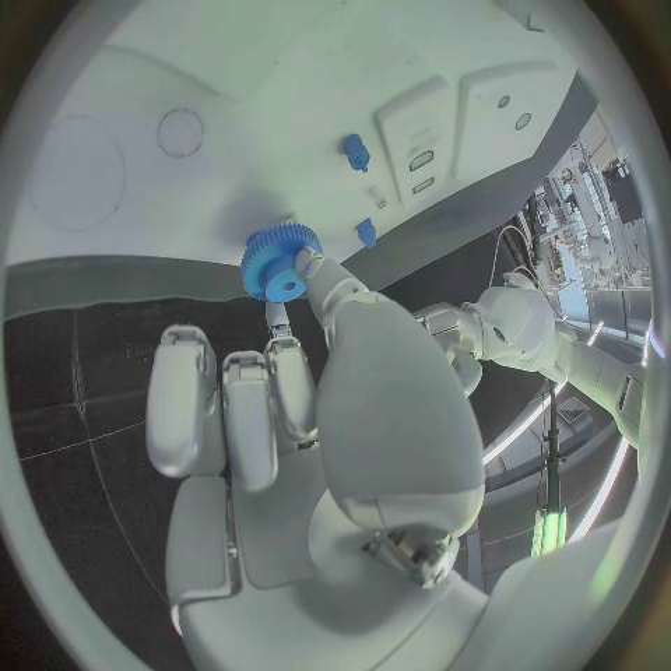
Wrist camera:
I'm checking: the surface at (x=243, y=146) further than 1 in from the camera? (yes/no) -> Yes
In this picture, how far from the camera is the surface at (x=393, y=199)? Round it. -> ~0.18 m
